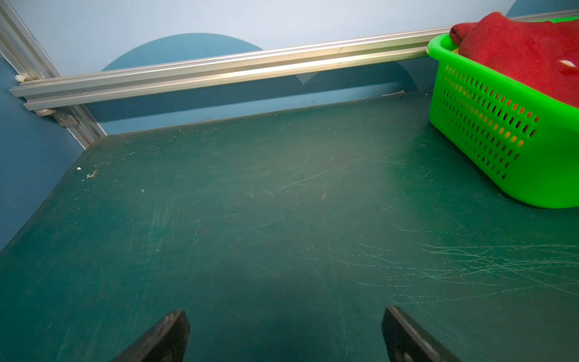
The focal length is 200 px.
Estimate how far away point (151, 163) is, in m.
0.292
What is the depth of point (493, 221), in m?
0.193
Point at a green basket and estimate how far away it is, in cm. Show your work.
Pixel: (513, 128)
Endpoints: (479, 167), (525, 85)
Size in pixels = sqrt((525 - 479)^2 + (167 - 85)^2) = 94 px
Physical size: about 8.6 cm
Distance from the camera = focal length * physical size / size in pixels = 200 * 8.6 / 94 = 18.3 cm
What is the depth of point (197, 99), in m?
0.363
